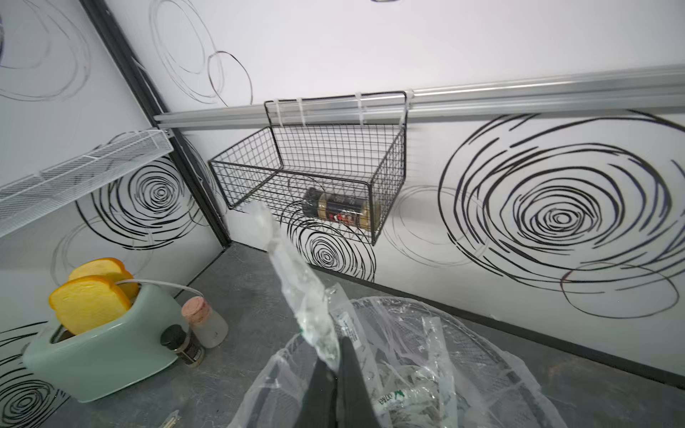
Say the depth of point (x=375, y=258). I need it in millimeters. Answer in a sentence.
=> The picture puts point (x=375, y=258) at a depth of 603 mm.
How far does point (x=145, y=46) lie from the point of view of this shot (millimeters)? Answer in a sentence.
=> The depth at point (x=145, y=46) is 573 mm.
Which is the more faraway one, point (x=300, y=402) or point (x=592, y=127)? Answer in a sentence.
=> Of point (x=300, y=402) and point (x=592, y=127), the one farther from the camera is point (x=592, y=127).
